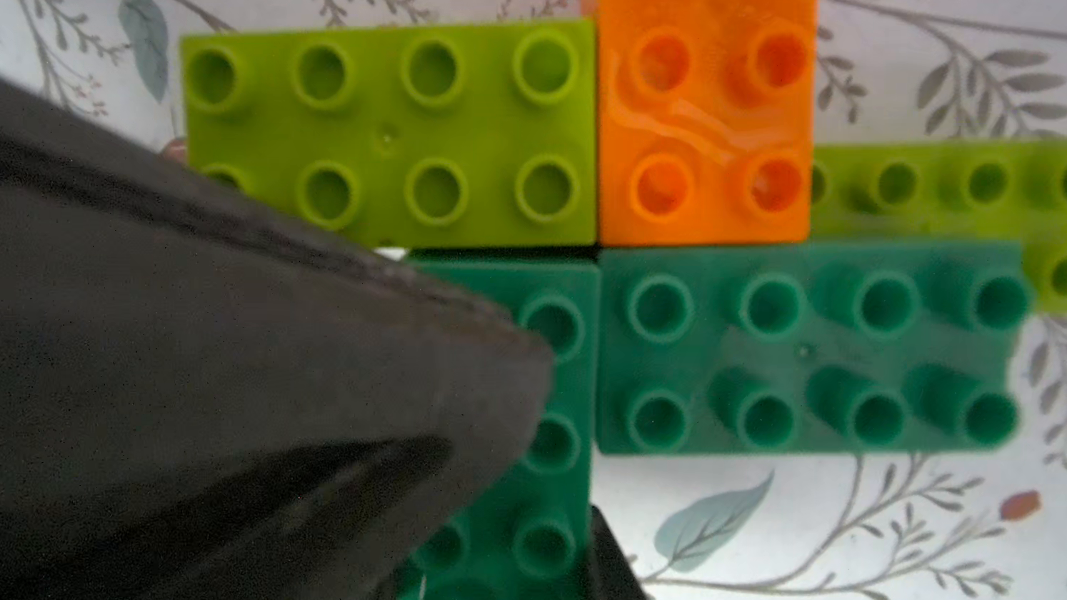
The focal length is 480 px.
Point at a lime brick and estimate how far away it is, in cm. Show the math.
Location: (412, 136)
Endpoints: (188, 147), (594, 132)
Size in pixels = sqrt((594 - 188)^2 + (147 - 132)^2) = 406 px
Actual size ≈ 6.4 cm
Depth = focal length * actual size / size in pixels = 480 * 6.4 / 406 = 7.6 cm
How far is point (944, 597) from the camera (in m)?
0.119
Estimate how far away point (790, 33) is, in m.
0.073
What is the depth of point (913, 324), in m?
0.080
